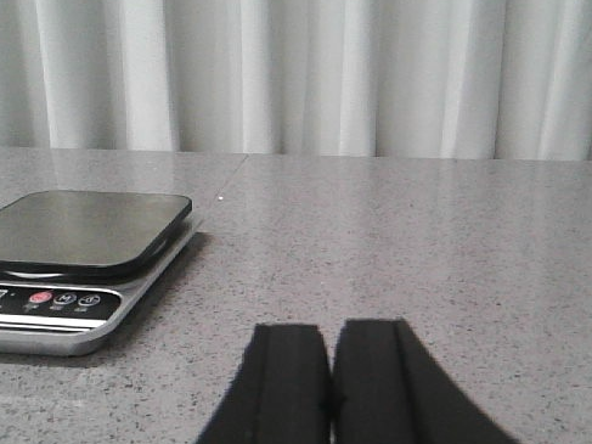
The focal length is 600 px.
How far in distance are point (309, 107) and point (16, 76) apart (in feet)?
1.305

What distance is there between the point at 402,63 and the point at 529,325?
0.482 metres

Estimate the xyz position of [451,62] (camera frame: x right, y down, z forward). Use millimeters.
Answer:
(197, -201, 747)

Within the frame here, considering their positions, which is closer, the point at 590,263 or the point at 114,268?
the point at 114,268

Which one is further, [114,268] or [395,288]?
[395,288]

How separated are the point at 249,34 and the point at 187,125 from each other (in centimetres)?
15.4

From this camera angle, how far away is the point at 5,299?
0.354 m

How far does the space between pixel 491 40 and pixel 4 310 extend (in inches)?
24.57

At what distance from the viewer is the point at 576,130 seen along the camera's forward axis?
76.5 centimetres

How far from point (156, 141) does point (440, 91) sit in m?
0.385

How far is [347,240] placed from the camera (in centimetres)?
50.3

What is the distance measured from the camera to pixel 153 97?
79.7 centimetres

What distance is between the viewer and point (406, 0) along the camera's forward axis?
2.420ft

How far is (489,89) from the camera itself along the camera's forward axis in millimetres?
755

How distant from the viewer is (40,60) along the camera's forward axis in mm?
804

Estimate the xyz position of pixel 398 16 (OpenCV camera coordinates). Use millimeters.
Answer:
(129, -259, 747)

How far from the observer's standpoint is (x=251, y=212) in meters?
0.572

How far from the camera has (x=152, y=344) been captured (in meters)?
0.346

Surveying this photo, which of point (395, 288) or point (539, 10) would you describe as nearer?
point (395, 288)

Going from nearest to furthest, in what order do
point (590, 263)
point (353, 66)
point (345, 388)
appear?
1. point (345, 388)
2. point (590, 263)
3. point (353, 66)

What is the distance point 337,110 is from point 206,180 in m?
0.217

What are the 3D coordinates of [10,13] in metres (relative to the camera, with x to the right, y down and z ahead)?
(-0.370, -0.270, 0.789)

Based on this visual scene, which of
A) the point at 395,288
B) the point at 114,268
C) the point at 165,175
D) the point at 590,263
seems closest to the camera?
the point at 114,268
